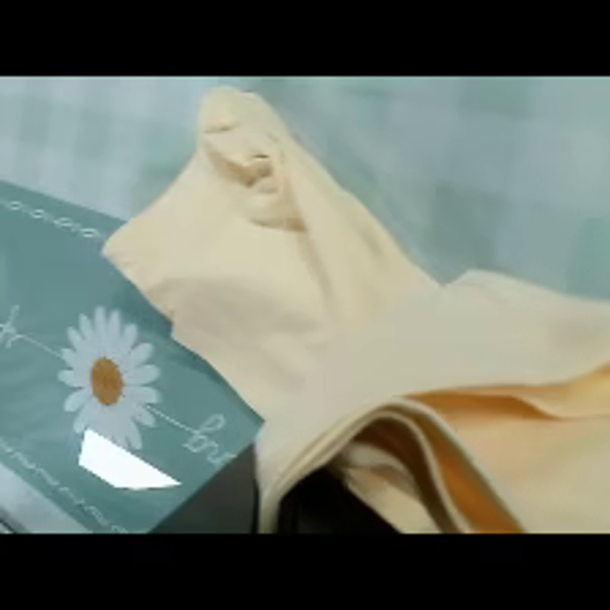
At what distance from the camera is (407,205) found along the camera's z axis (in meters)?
0.365

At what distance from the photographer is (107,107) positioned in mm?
471

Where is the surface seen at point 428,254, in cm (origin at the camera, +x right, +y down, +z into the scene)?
(9.4, -4.8, 35.8)

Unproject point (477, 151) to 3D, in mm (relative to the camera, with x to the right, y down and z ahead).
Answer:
(117, -103, 343)

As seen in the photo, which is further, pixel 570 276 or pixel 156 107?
pixel 156 107

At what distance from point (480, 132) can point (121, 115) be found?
26.1 centimetres

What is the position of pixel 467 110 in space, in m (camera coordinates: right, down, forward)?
(0.112, -0.127, 0.346)

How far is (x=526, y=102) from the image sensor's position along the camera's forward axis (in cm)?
32.9

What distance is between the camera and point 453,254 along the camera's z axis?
0.350 metres

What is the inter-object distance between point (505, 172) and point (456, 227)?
37 mm

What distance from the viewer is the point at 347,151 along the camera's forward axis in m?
0.386

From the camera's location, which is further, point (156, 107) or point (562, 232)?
point (156, 107)

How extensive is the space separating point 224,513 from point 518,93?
292 millimetres

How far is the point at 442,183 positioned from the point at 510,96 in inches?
2.16

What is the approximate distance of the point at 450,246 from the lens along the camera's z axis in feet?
1.154

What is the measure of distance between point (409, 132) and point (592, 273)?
0.129 m

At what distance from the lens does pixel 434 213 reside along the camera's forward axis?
14.04 inches

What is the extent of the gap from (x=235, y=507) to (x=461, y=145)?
10.88 inches

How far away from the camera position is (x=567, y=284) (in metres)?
0.319

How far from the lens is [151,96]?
448 millimetres
